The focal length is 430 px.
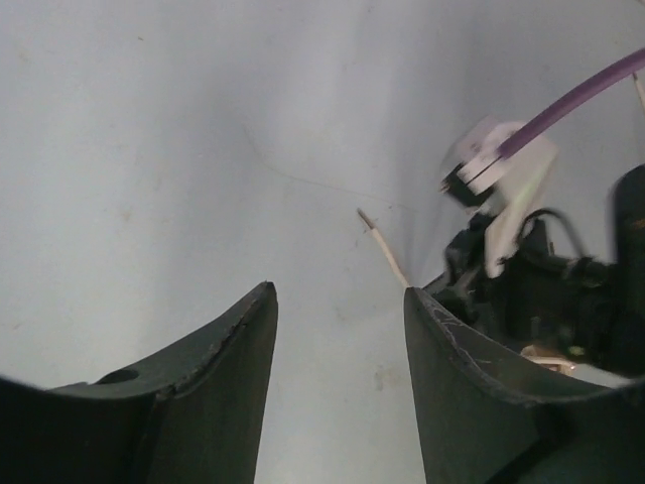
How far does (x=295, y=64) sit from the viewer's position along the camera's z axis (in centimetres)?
35.2

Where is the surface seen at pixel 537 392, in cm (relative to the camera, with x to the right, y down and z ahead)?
(3.1, 2.2, 6.0)

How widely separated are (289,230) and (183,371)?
10.16 inches

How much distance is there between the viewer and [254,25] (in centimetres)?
34.2

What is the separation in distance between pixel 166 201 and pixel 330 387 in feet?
0.596

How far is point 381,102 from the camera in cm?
37.8

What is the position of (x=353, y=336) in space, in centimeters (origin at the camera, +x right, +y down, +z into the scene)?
(2.5, 7.5, 34.3)

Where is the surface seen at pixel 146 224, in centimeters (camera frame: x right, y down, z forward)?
(-11.8, -1.2, 29.7)

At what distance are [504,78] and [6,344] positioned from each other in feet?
1.554

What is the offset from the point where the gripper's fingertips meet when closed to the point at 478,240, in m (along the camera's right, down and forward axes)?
(0.084, -0.019, 0.094)

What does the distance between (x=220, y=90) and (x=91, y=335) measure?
19.1cm

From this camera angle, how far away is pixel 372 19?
385mm

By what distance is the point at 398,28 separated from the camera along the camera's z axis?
0.395 m

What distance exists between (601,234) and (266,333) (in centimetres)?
46.5

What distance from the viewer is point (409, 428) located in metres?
0.352

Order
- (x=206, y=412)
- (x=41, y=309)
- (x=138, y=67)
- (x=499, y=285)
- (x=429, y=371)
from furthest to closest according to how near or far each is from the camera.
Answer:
1. (x=138, y=67)
2. (x=41, y=309)
3. (x=499, y=285)
4. (x=429, y=371)
5. (x=206, y=412)

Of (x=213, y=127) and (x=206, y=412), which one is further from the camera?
(x=213, y=127)

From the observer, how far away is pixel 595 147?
480 millimetres

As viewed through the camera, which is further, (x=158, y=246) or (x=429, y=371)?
(x=158, y=246)

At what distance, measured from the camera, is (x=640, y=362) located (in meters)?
0.198

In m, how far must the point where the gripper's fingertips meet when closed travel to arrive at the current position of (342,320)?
0.197

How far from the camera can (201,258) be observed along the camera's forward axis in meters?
0.308

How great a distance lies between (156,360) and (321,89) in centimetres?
31.2

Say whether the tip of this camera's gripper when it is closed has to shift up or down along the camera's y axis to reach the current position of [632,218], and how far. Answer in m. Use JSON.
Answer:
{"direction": "up", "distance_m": 0.027}

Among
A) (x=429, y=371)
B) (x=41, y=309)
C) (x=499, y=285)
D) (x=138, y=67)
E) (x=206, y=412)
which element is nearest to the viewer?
(x=206, y=412)

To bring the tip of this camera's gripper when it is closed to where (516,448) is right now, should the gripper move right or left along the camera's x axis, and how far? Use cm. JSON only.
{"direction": "right", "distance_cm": 2.1}

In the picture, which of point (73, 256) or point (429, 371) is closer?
point (429, 371)
